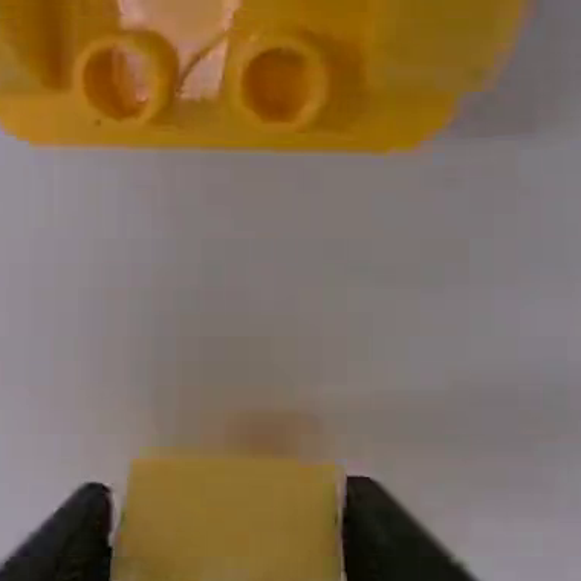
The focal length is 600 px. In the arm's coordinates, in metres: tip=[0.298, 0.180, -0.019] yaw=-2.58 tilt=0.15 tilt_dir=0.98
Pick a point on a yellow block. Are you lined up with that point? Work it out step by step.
Yellow block: at (228, 540)
Where the gripper would land: (231, 514)
Gap right in the image ≈ 0.000 m
Gap up in the image ≈ 0.004 m
Image right, in the arm's axes = (cos(yaw), sin(yaw)) = (cos(-2.58), sin(-2.58)) = (-0.846, -0.533)
Image up, in the arm's axes = (-sin(yaw), cos(yaw)) = (0.533, -0.846)
Move = gap right * image right + gap up * image up = 0.000 * (-0.846, -0.533) + 0.004 * (0.533, -0.846) = (0.002, -0.003) m
Target = tip + move = (0.298, 0.180) + (0.002, -0.003) = (0.300, 0.177) m
Distance to move = sqrt(0.002^2 + (-0.003)^2) = 0.004 m
Lined up (within 0.02 m)? 0.004 < 0.02, so yes
